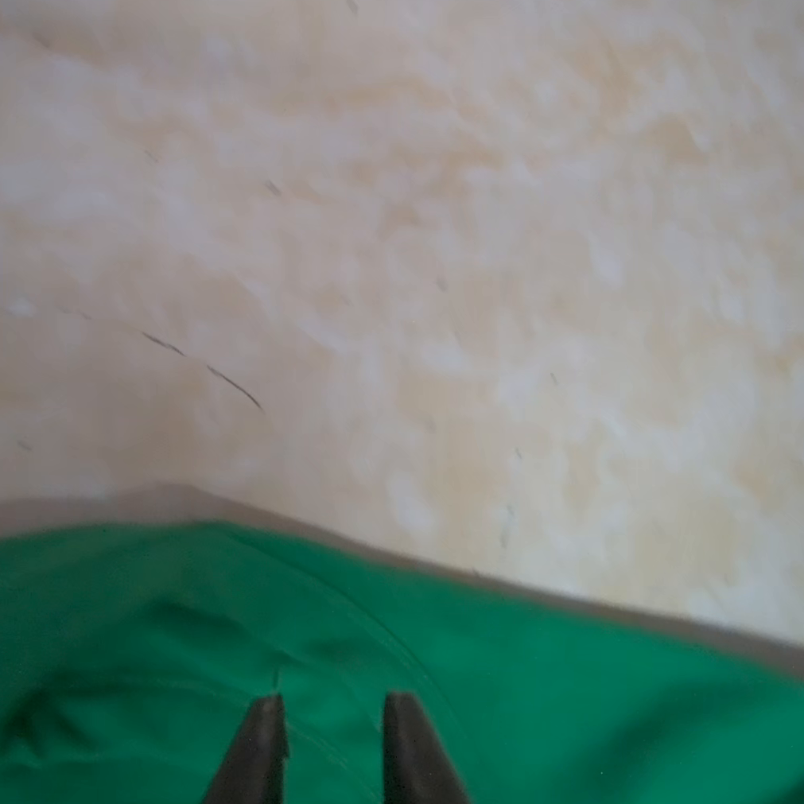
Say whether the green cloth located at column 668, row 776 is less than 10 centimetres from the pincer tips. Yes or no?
No
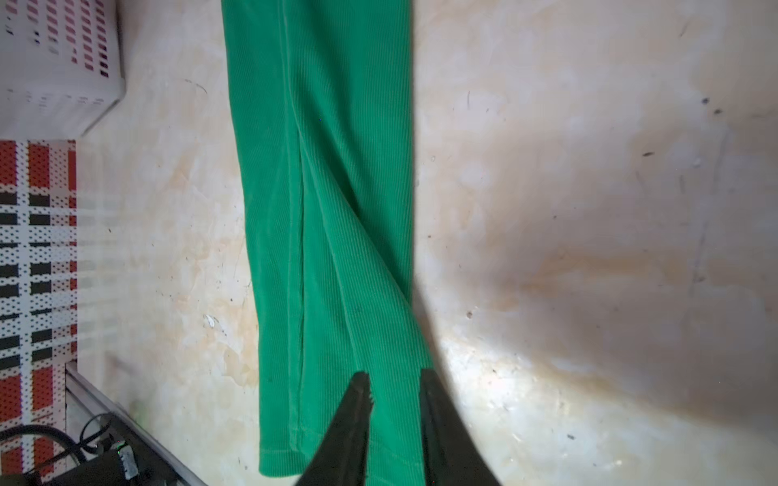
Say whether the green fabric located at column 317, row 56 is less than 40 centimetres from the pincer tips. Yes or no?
Yes
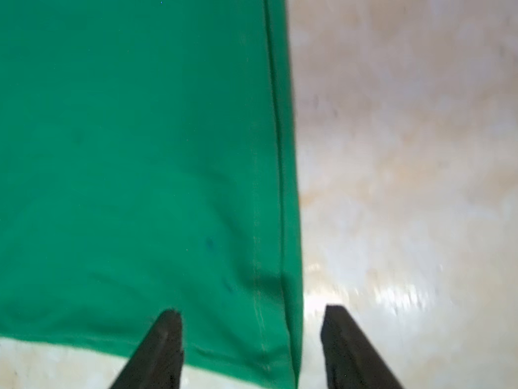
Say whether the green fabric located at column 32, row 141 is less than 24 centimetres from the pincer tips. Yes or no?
Yes
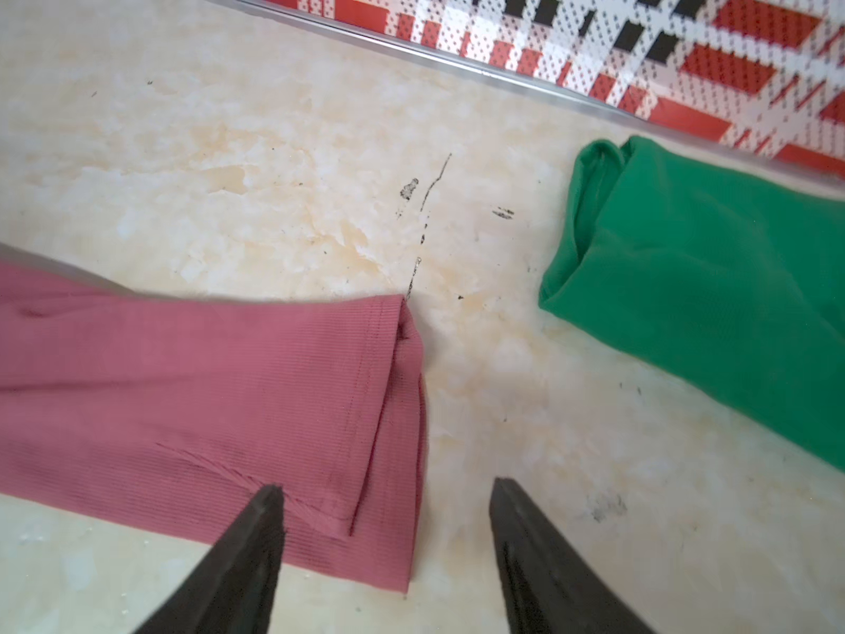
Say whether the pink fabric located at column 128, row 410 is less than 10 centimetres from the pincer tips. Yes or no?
No
